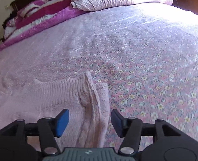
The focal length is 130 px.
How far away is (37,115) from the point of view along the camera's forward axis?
0.217m

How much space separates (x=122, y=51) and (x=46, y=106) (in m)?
0.239

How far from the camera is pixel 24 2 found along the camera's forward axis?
151.0 centimetres

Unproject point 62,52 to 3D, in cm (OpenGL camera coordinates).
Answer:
(-13.0, 10.3, -44.7)

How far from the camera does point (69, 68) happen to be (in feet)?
1.091

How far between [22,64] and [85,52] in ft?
0.940

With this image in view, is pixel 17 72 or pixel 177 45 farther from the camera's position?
pixel 17 72

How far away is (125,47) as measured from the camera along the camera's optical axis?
361 mm

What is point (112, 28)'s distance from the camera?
1.776 ft

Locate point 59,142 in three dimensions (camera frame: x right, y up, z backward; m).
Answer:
(-0.054, -0.088, -0.163)

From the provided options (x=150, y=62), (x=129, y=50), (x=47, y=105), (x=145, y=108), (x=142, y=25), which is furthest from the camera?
(x=142, y=25)

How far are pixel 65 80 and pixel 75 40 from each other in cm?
28.5

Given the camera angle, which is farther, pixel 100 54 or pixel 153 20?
pixel 153 20

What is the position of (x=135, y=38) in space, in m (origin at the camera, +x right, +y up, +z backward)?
(0.122, 0.140, -0.405)

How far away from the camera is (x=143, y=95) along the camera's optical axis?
0.215 metres

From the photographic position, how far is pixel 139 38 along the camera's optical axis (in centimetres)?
39.7

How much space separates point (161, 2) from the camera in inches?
36.73

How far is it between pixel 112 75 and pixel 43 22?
993 mm

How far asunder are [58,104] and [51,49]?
1.191ft

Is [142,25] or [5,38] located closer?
[142,25]

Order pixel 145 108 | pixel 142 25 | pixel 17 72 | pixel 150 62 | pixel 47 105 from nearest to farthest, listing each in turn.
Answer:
pixel 145 108 < pixel 47 105 < pixel 150 62 < pixel 17 72 < pixel 142 25

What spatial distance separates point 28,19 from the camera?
1341mm

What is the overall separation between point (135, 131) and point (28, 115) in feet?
0.726
